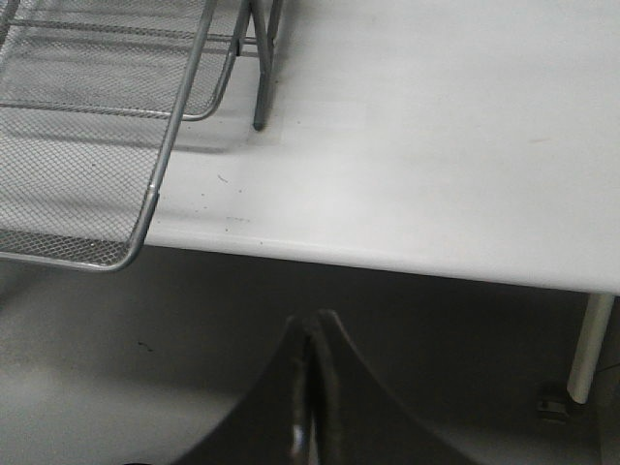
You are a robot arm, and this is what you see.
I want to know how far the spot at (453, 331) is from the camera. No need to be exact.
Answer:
about 42 in
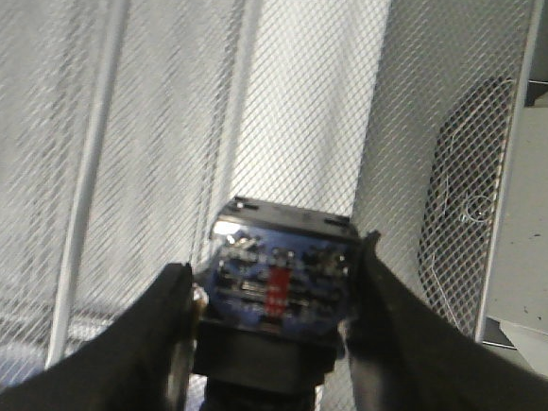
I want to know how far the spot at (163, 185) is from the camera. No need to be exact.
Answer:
about 13 in
